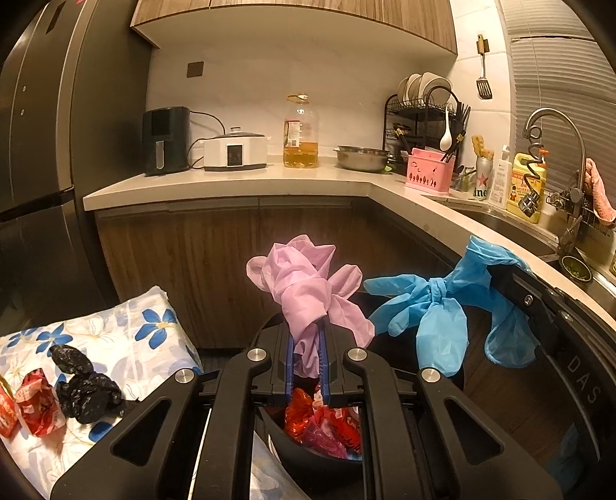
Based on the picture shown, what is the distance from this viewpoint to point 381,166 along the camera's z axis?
1035mm

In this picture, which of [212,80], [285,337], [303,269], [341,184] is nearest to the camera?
[285,337]

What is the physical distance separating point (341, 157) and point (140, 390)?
3.633 feet

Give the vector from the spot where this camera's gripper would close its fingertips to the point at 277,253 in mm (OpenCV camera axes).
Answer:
(-14, -34, -12)

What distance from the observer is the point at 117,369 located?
0.743 ft

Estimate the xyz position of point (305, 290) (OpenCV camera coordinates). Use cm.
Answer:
(0.0, 1.6, 10.1)

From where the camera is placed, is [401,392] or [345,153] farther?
[345,153]

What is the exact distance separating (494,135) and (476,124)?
0.418 feet

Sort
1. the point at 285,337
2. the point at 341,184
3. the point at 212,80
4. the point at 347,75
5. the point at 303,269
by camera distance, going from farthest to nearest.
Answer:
the point at 347,75, the point at 212,80, the point at 341,184, the point at 303,269, the point at 285,337

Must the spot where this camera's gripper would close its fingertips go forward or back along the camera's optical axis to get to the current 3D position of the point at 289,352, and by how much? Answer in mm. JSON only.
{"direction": "back", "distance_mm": 48}

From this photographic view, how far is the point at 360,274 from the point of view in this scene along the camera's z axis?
153 mm

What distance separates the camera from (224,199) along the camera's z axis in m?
0.667

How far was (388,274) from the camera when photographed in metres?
0.663

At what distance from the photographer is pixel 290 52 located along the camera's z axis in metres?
0.908

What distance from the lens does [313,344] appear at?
97 mm

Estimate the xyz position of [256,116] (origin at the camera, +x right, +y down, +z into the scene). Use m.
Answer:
(-0.250, -0.676, 1.034)

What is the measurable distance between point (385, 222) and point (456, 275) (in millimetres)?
567

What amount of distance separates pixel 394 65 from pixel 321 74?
0.461 m

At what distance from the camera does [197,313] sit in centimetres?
82.1

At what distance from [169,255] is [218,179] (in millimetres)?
302

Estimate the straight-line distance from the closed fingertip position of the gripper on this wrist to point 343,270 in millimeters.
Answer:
41

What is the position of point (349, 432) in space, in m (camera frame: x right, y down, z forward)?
(0.064, 0.268, 0.275)

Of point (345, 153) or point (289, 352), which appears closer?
point (289, 352)

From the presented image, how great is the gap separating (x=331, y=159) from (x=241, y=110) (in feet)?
1.773

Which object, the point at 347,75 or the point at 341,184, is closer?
the point at 341,184

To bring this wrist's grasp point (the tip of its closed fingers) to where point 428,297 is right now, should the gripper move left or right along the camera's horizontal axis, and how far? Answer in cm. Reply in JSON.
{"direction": "right", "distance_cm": 7.9}

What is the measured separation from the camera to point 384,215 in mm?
672
